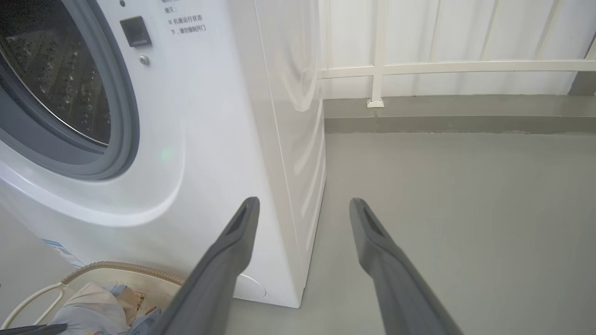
Determine the distance from the white railing at (419, 68) to the white front-loading washing machine at (210, 139).
98.8 centimetres.

Determine the distance from the bare grey floor at (465, 210) to the low grey curb at (443, 123).
45.4 centimetres.

Determine the distance from point (137, 175) to point (422, 256).
53.5 centimetres.

Determine the distance from point (518, 77) to point (462, 130).
37.1 centimetres.

